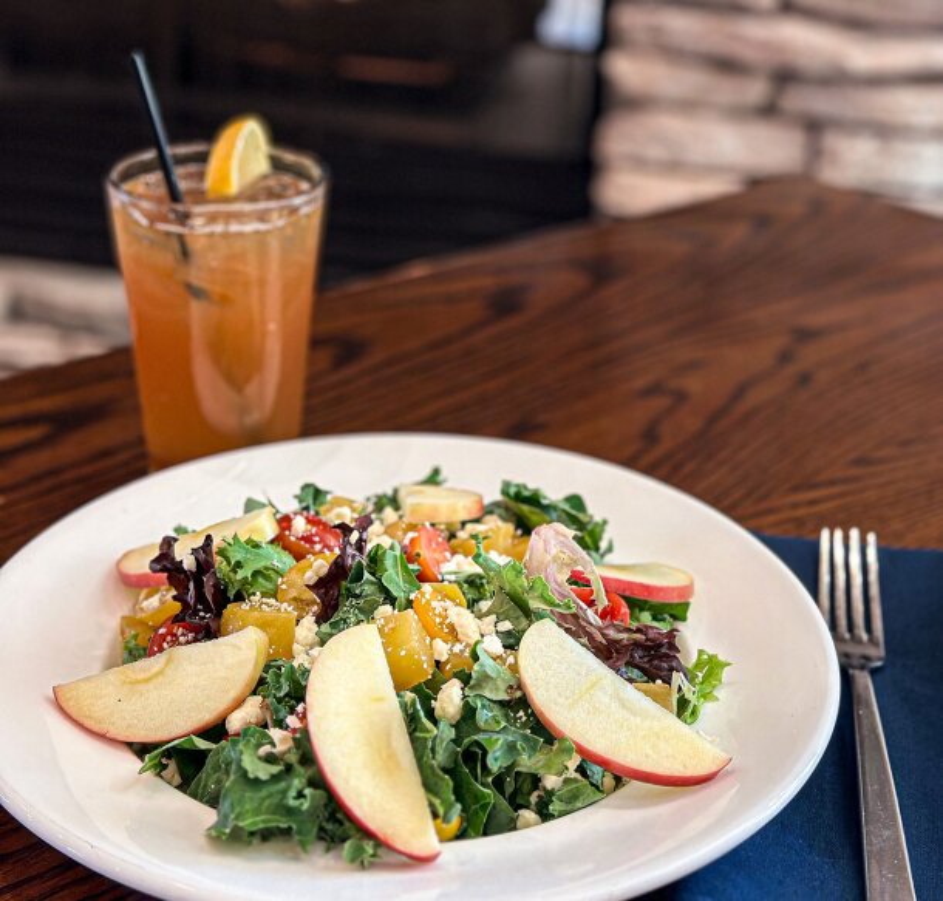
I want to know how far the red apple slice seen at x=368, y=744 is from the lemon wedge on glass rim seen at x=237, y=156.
32.6 cm
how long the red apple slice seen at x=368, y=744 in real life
6.8 cm
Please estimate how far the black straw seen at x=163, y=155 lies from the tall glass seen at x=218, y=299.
6.3 cm
